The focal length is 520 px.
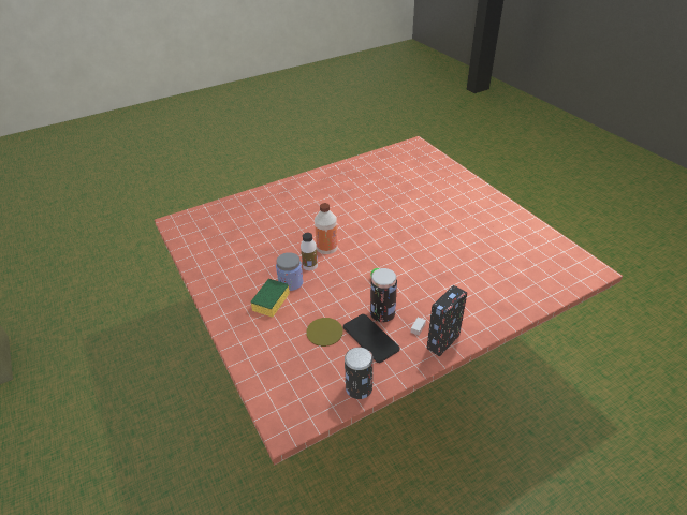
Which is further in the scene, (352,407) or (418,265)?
(418,265)

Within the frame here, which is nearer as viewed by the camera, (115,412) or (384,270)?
(384,270)

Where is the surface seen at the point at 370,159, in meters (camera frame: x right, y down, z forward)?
(0.110, -0.395, 2.095)

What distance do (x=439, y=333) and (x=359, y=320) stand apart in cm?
24.2

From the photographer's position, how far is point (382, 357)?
1333 mm

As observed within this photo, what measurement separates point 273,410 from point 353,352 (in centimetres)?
24.0

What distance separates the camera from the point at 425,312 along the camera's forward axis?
57.41 inches

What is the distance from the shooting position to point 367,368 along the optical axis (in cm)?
117.8

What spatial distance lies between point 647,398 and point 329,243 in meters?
1.34

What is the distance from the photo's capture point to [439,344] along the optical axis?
131.4 centimetres

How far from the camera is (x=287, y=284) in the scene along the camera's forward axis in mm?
1502

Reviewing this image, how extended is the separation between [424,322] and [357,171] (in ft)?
2.70

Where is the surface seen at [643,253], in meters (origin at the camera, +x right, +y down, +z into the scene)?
(1.469, -0.018, 2.550)

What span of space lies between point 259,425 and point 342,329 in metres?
0.34

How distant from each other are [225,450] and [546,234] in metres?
1.32

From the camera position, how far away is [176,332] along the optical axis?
2.25 meters

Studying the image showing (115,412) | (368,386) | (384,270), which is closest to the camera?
(368,386)

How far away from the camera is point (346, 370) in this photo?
1203 millimetres

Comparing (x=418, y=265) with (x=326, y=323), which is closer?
(x=326, y=323)

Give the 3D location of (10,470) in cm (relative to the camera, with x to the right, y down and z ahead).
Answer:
(-114.5, 73.2, 179.0)

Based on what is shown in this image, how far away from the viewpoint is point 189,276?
1.60 meters

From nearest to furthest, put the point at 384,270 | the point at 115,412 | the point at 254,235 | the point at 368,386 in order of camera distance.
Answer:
the point at 368,386 → the point at 384,270 → the point at 254,235 → the point at 115,412

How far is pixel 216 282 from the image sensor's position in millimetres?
1573
